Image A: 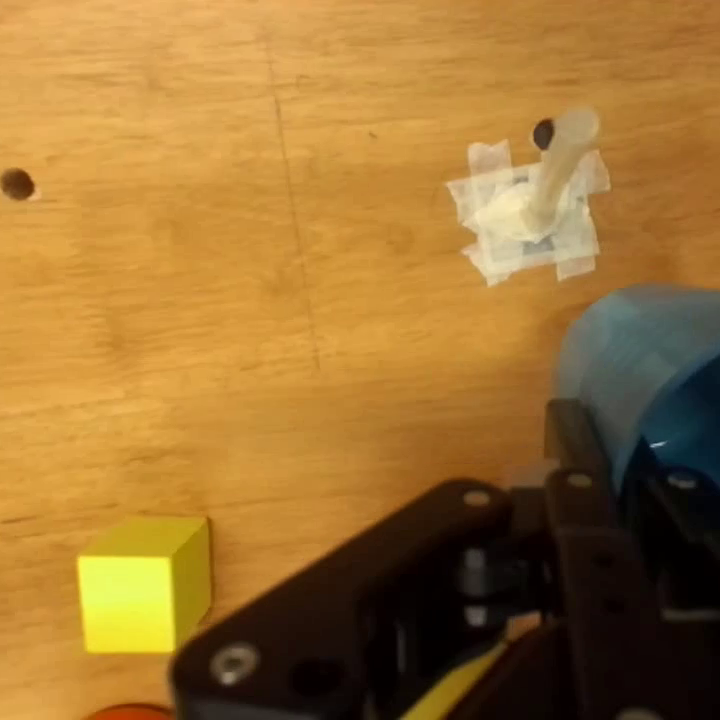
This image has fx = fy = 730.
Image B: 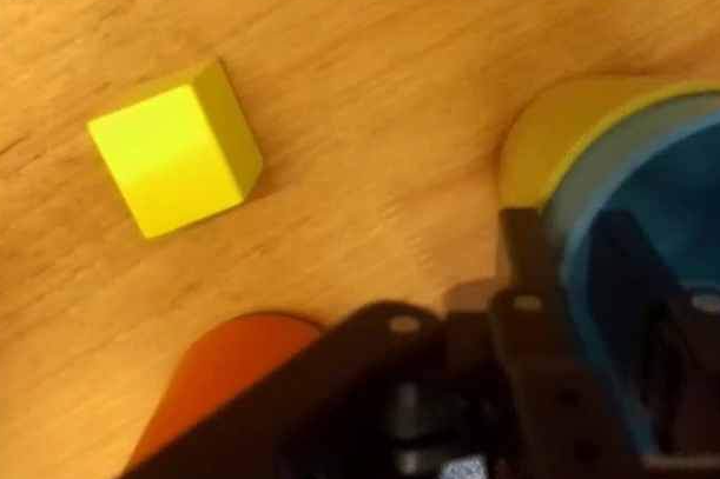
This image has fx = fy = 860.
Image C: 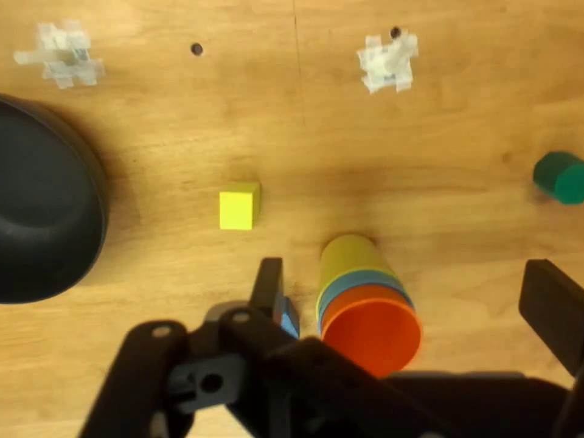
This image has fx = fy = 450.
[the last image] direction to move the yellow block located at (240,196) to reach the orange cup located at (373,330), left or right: right
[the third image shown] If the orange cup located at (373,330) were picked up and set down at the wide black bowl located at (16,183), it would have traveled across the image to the left.
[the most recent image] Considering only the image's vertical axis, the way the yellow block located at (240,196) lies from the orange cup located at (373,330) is up.
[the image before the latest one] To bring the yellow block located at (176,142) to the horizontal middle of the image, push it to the right.
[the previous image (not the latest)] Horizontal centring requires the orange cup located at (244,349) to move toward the right.
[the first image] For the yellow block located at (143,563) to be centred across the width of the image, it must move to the right.
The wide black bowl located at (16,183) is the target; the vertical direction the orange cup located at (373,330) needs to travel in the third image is up.
